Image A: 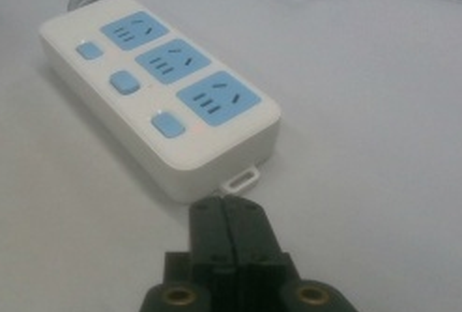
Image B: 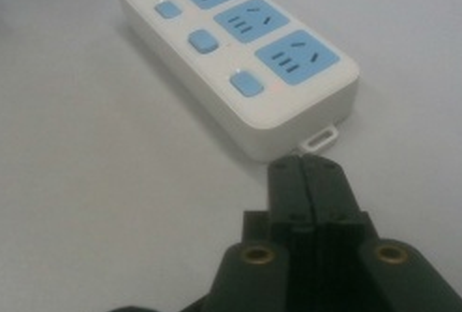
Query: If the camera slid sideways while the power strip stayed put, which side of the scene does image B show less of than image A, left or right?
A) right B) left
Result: A
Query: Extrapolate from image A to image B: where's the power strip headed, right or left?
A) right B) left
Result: A
